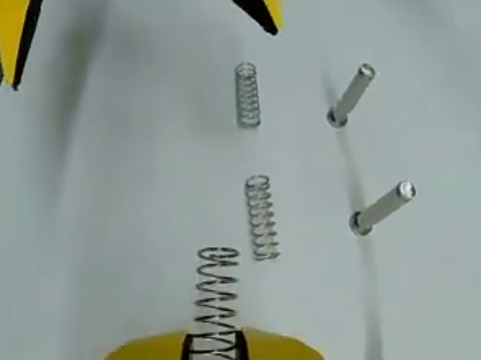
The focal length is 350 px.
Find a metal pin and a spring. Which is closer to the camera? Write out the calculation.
Metal pin: at (339, 114), depth ~ 24.1 cm
Spring: at (260, 196), depth ~ 21.7 cm
Comparison: 21.7 < 24.1
Closer to the camera: spring
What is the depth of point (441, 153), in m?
0.249
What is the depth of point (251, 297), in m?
0.190
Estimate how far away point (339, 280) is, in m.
0.197
